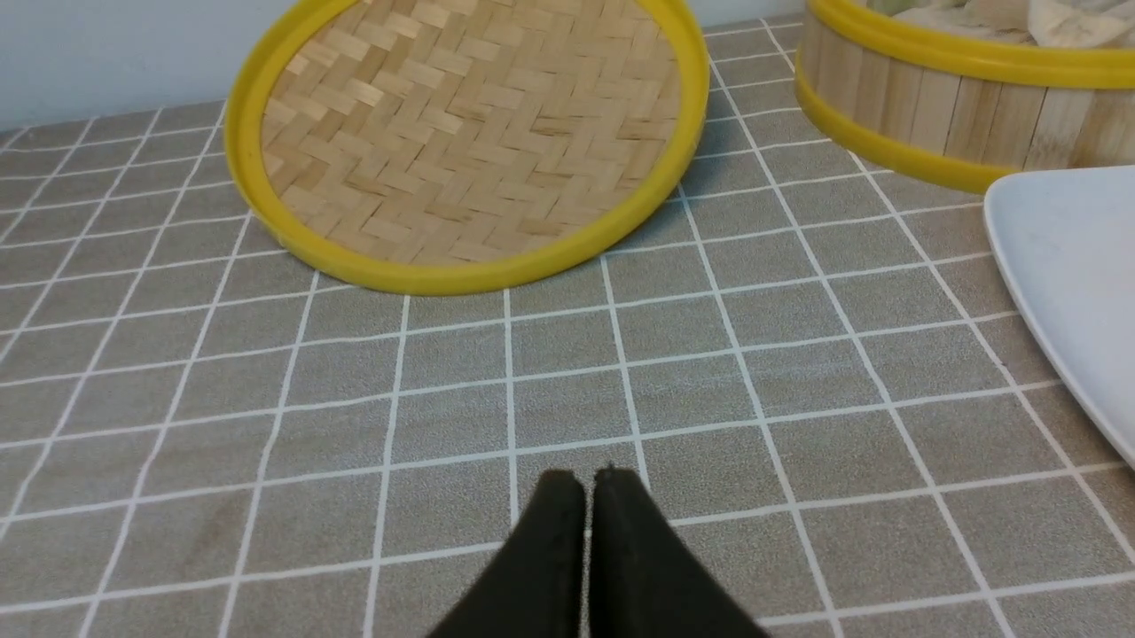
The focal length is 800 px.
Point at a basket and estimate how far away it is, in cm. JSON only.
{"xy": [921, 115], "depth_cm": 39.0}
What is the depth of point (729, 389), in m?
0.313
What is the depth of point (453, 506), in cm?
28.3
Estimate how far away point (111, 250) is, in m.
0.425
